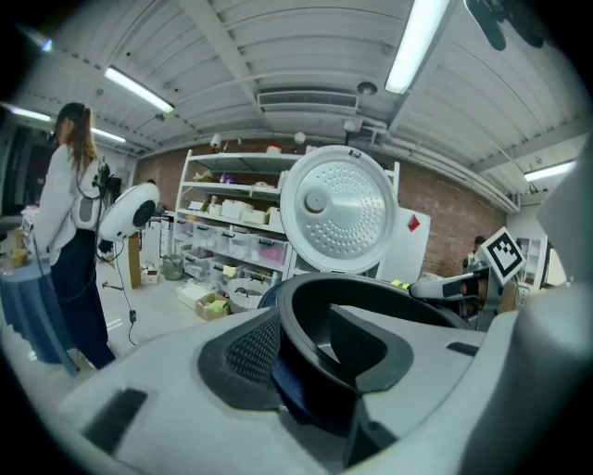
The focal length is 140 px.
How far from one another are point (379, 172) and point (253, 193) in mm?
1651

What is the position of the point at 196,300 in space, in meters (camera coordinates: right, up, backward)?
(-1.064, -0.644, -1.168)

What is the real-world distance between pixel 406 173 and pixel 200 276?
336.7cm

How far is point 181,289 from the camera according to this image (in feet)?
4.073

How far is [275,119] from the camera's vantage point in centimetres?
162.1

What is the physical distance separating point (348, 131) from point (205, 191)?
2374mm

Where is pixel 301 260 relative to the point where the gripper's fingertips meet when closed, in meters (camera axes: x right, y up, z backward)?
(0.001, -0.199, -1.407)

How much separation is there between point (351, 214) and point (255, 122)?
113.63 inches

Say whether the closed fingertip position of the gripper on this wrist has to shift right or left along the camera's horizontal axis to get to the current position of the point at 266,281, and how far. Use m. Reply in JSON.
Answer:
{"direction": "left", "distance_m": 0.394}

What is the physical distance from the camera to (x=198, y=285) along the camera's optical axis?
1494 mm

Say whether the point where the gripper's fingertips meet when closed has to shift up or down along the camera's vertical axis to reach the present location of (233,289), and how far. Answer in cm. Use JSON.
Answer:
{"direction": "down", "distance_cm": 47.5}

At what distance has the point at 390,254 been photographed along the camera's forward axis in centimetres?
135.6

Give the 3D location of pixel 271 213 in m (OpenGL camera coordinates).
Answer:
(-0.339, 0.267, -1.559)

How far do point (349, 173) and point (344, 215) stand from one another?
9.1cm

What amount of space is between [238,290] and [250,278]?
0.300 m

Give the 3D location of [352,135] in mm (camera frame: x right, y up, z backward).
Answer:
(774, 1521, -1758)

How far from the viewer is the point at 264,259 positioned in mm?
1503

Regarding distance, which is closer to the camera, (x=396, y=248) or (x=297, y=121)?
(x=396, y=248)

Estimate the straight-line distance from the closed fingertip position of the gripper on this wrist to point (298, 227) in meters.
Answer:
0.163

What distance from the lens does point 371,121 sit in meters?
1.420

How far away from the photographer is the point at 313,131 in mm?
1789

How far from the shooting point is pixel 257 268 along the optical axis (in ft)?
5.355

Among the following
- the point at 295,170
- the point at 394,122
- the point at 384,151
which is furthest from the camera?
the point at 384,151

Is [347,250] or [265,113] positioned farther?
[265,113]

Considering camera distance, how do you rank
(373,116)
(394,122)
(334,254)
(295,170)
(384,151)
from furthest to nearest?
(384,151), (373,116), (394,122), (334,254), (295,170)

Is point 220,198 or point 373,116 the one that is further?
point 220,198

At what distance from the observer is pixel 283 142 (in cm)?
205.3
